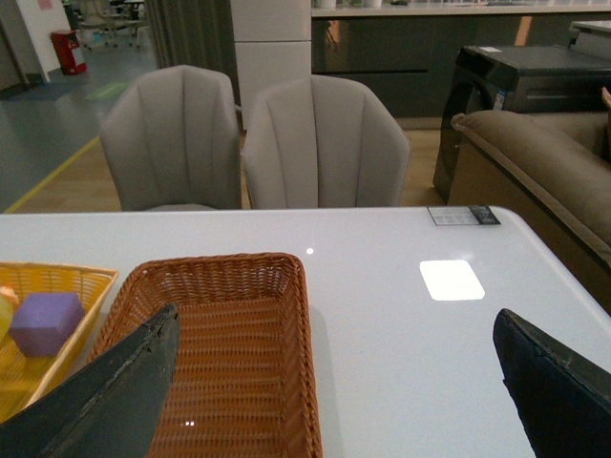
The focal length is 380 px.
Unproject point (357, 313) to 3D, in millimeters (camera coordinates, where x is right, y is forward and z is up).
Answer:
(78, 572, -120)

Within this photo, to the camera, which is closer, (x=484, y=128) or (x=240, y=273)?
(x=240, y=273)

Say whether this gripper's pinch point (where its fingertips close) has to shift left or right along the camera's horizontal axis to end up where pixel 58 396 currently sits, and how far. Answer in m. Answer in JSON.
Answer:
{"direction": "left", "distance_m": 0.051}

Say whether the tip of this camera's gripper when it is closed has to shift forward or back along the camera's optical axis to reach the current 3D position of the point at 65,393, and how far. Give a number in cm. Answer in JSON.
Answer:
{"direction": "back", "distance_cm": 3.4}

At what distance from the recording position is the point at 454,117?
160.8cm

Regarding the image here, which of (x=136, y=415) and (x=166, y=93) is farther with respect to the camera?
(x=166, y=93)

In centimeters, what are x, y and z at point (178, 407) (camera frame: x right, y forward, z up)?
(-14.4, 42.6, -19.7)

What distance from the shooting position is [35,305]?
1.618 ft

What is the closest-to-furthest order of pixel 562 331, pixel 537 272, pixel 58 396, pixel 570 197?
pixel 58 396 < pixel 562 331 < pixel 537 272 < pixel 570 197

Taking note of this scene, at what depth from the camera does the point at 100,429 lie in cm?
6.7

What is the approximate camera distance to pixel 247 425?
41.0 centimetres

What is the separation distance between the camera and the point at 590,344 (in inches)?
21.08

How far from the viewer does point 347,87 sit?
3.439 ft

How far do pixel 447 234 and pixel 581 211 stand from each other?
19.96 inches

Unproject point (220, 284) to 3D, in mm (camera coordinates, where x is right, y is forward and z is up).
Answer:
(-128, 569, -77)

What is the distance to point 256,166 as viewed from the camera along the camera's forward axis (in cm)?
99.2

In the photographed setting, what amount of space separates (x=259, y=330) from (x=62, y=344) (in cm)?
25.0

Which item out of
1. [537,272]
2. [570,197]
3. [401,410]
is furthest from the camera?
[570,197]

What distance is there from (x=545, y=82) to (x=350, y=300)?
59.81 inches

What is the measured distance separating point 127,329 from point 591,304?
70.0 cm

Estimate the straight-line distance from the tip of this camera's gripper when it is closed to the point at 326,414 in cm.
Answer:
37.7

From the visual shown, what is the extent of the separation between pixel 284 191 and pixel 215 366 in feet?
2.311

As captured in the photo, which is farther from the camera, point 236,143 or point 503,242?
point 236,143

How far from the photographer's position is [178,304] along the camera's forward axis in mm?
568

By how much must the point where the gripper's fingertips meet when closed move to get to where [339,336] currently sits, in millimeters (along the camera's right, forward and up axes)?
(39, 431, -121)

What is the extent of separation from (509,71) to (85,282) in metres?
1.721

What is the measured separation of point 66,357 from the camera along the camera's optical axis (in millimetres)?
449
